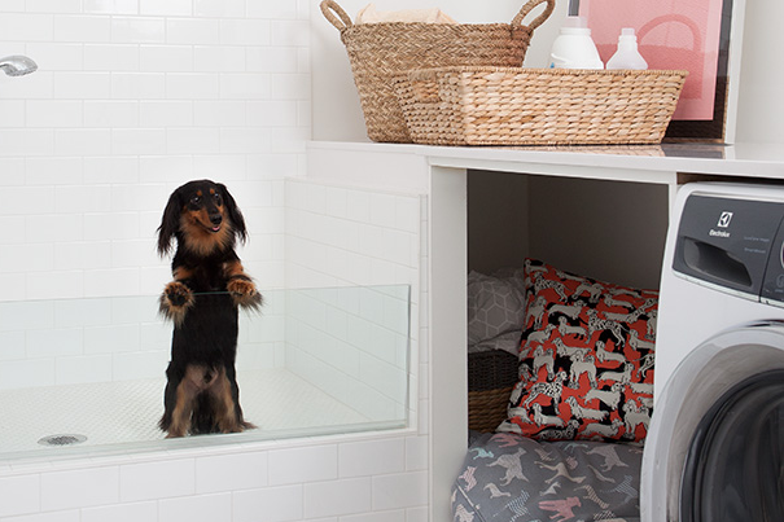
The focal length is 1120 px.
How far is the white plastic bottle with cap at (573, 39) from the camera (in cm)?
234.2
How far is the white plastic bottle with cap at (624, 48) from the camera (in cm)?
231.6
